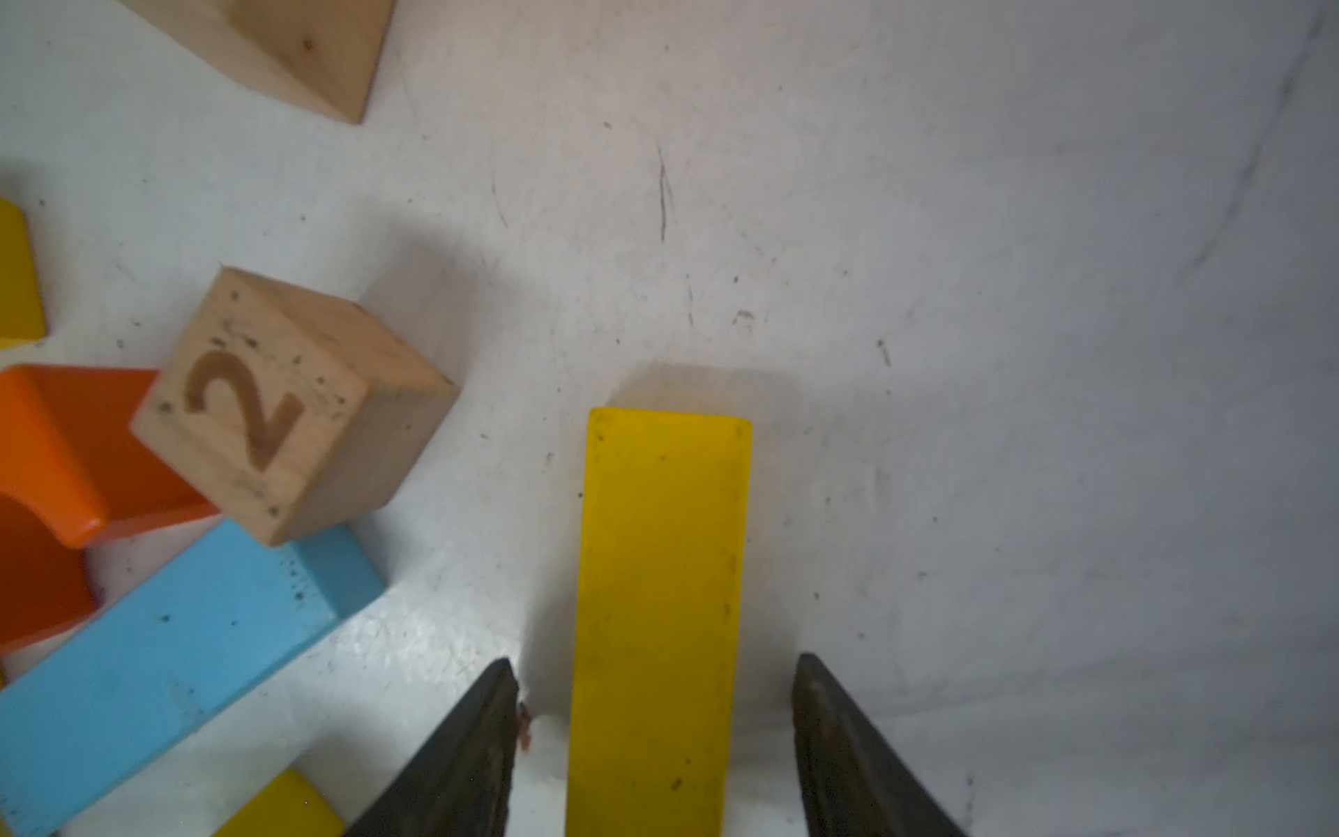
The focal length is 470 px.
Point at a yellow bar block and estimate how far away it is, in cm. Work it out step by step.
Pixel: (667, 463)
Edges: (577, 621), (737, 631)
Size in pixels = √((737 − 577)² + (631 − 621)²) = 160 px
Actual size ≈ 2.9 cm
Distance = focal length × actual size ÷ size in pixels = 470 × 2.9 ÷ 160 = 8.5 cm
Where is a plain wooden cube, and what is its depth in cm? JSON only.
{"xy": [295, 408], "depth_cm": 7.2}
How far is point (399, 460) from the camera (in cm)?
9.4
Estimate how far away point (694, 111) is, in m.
0.095
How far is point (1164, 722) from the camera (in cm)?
9.4
